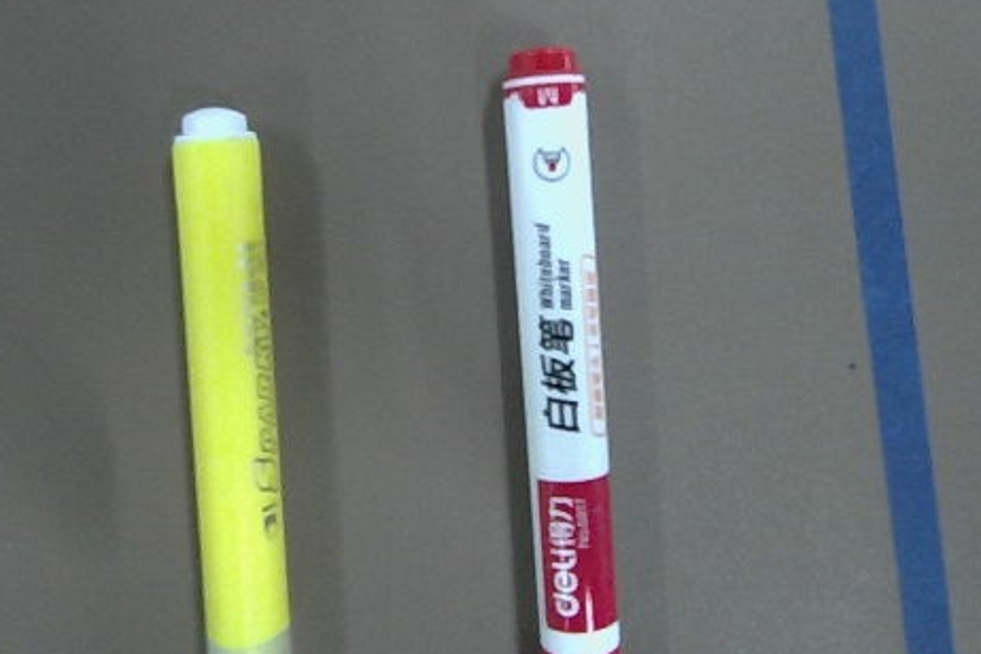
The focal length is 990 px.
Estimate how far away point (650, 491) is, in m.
0.20
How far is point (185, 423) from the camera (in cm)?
19.4
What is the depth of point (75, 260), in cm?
19.2
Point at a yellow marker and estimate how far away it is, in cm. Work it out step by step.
Location: (217, 162)
Edges: (192, 417), (275, 412)
Size in the image = sqrt((275 - 192)^2 + (417 - 412)^2) = 83 px
Real size ≈ 1.5 cm
Distance from the camera = focal length * real size / size in the image = 990 * 1.5 / 83 = 17.9 cm
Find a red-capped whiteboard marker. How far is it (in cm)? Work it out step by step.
Location: (542, 92)
Edges: (526, 387), (602, 382)
Size in the image = sqrt((602 - 526)^2 + (387 - 382)^2) = 76 px
Real size ≈ 1.5 cm
Distance from the camera = focal length * real size / size in the image = 990 * 1.5 / 76 = 19.5 cm
